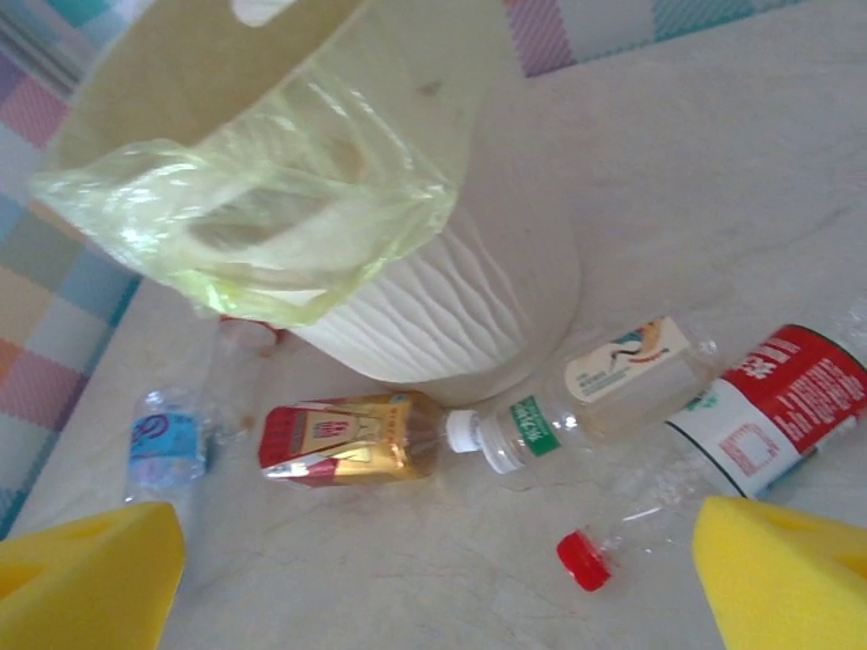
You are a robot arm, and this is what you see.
If this image were split down the middle into two tiles, which tile would hold the red cap at (579, 555), right or left?
[A] right
[B] left
Answer:
[A]
Is the red cap at (579, 555) neither right of the centre nor in the exact middle of the photo?
[A] yes
[B] no
Answer:
[B]
